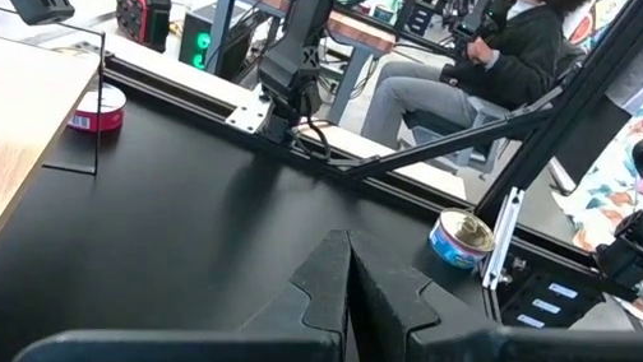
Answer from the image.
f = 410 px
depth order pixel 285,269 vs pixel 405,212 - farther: Pixel 405,212
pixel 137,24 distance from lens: 2637 mm
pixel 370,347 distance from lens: 80 mm
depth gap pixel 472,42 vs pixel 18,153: 1447 mm
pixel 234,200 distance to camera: 556 mm
